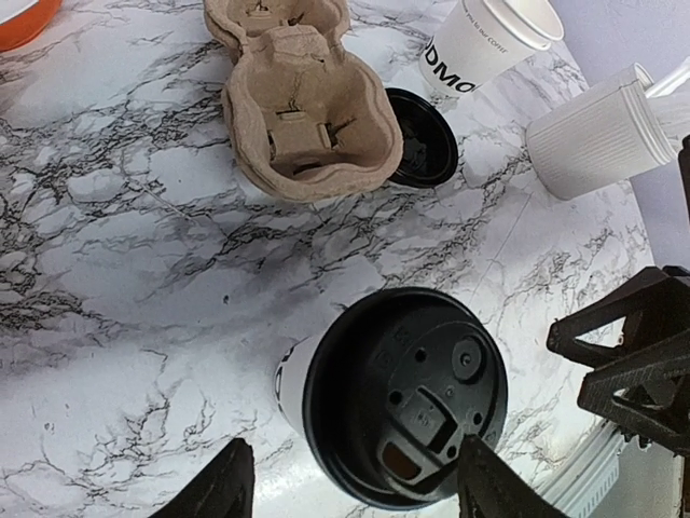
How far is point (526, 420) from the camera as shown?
0.30 meters

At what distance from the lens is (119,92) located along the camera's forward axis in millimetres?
203

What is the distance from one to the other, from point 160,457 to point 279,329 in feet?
0.37

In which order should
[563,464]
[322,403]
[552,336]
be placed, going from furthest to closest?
1. [563,464]
2. [552,336]
3. [322,403]

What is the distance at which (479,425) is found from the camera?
130mm

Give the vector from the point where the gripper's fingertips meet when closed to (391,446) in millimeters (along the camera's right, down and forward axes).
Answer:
(13, 11, 26)

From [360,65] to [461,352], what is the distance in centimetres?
19.5

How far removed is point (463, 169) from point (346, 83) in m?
0.14

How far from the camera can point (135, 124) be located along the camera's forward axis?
0.21m

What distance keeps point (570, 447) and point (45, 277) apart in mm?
495

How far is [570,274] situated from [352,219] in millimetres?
269

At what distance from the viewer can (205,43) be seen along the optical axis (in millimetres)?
236

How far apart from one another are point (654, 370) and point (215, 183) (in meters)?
0.26

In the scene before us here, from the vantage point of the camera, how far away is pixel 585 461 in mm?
332

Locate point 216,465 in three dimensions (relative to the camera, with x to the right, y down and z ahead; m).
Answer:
(-0.033, 0.048, 0.075)

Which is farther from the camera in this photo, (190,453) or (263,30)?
(263,30)

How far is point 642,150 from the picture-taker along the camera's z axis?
255mm

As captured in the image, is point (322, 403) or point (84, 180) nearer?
point (322, 403)

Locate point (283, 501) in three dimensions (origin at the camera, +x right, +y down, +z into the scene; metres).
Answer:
(-0.045, 0.153, 0.202)

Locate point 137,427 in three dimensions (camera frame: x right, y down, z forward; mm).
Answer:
(-128, 96, 177)

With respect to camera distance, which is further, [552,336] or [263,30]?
[263,30]

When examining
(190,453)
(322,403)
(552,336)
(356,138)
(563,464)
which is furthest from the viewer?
(563,464)

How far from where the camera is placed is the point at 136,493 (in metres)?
0.17

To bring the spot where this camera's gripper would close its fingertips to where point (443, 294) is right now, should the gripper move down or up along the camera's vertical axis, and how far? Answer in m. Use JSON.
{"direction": "up", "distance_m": 0.042}

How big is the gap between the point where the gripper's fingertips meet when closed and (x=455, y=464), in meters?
0.05

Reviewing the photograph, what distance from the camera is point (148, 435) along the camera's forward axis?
179 mm

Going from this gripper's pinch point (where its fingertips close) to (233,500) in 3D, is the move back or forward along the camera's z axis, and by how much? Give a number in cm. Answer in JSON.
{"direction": "back", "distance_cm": 1.7}
